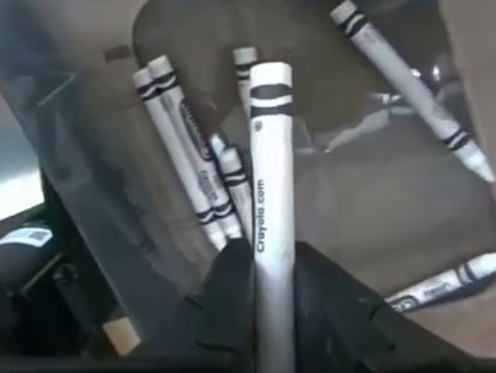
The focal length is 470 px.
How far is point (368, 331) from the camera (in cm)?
6.5
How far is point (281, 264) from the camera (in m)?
0.09
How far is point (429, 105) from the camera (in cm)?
18.1
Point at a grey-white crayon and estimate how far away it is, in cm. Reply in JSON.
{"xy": [348, 16], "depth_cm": 17.6}
